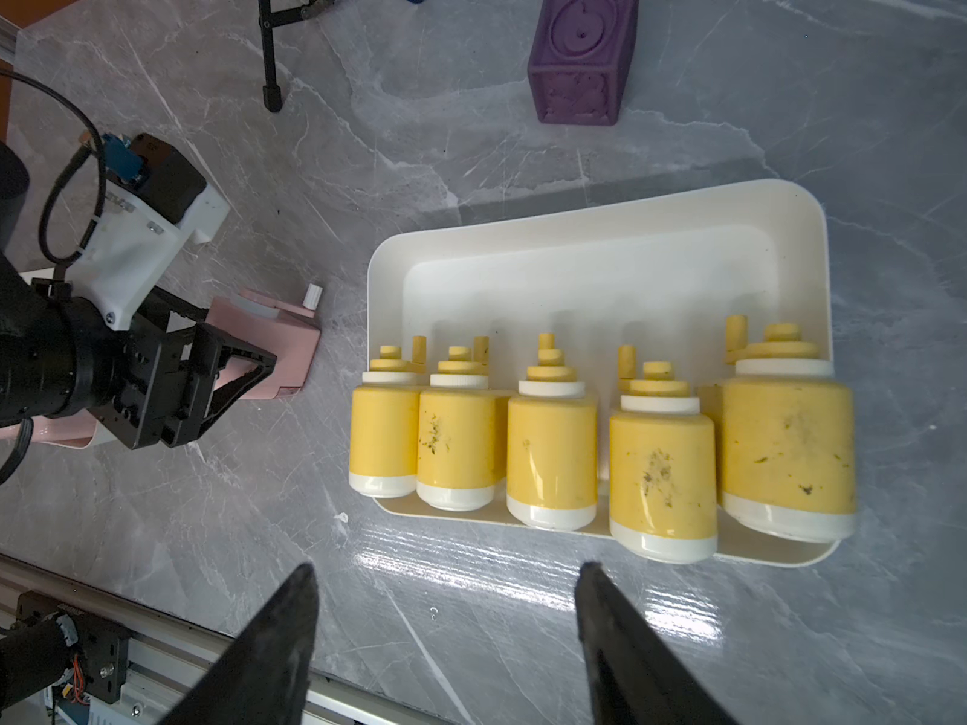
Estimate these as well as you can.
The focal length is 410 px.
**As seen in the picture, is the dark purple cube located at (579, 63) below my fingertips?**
No.

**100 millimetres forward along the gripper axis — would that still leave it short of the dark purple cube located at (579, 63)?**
Yes

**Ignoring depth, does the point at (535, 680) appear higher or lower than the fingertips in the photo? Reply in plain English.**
The point at (535, 680) is lower in the photo.

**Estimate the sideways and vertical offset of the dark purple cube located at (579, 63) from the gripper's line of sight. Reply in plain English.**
To aim the arm at the dark purple cube located at (579, 63), jog it 77 millimetres right and 125 millimetres up.

